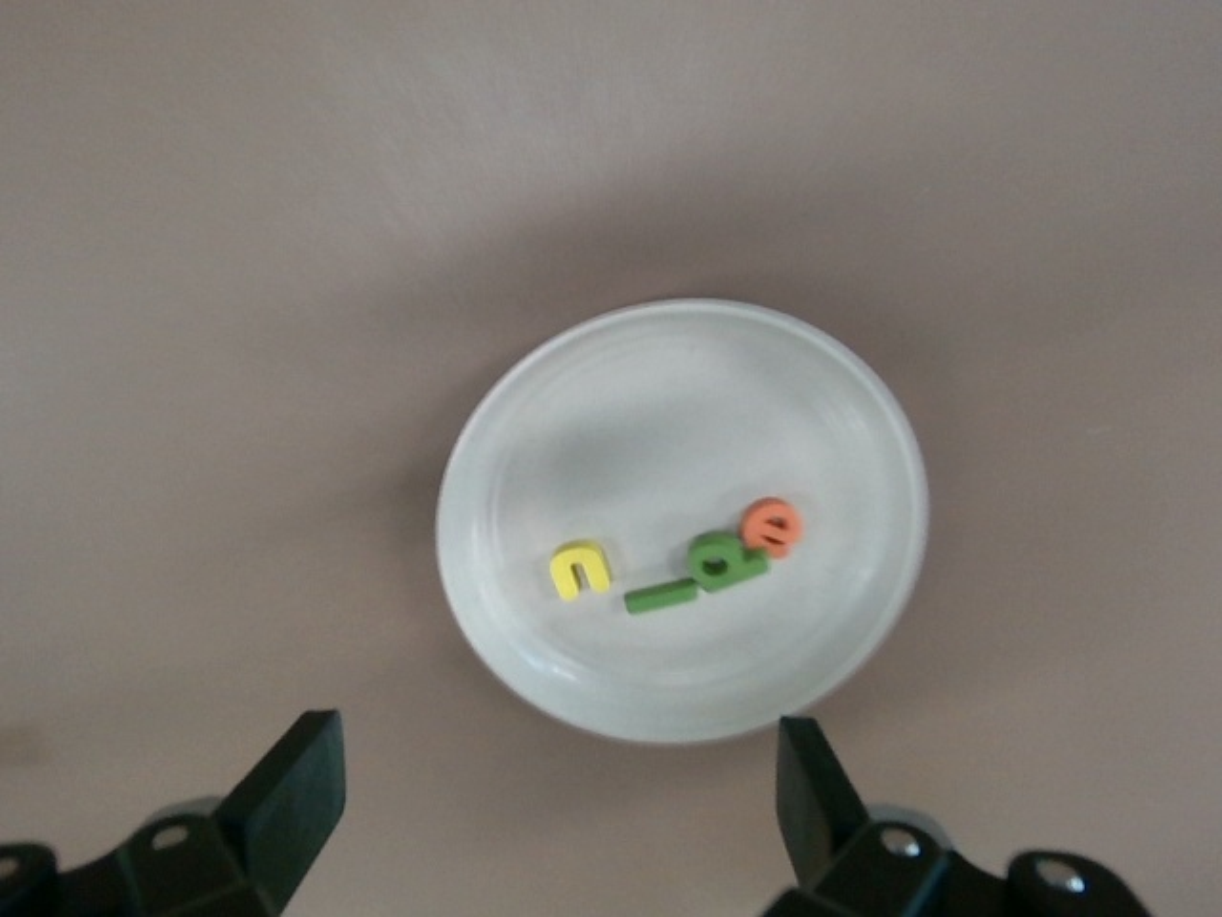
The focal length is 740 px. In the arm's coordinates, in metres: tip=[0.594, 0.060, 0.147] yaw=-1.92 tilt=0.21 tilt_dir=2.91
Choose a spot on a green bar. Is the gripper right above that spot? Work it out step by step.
Green bar: at (669, 593)
Going straight down, the gripper lands at: (575, 483)
Gap right in the image ≈ 0.040 m
Gap up in the image ≈ -0.050 m
Image right, in the arm's axes = (cos(yaw), sin(yaw)) = (cos(-1.92), sin(-1.92)) = (-0.342, -0.940)
Image up, in the arm's axes = (-sin(yaw), cos(yaw)) = (0.940, -0.342)
Move = gap right * image right + gap up * image up = 0.040 * (-0.342, -0.940) + (-0.050) * (0.940, -0.342) = (-0.061, -0.021) m
New position = tip + move = (0.594, 0.060) + (-0.061, -0.021) = (0.533, 0.039) m
Distance to move = sqrt((-0.061)^2 + (-0.021)^2) = 0.065 m
Lined up (within 0.02 m)? 0.065 >= 0.02, so no
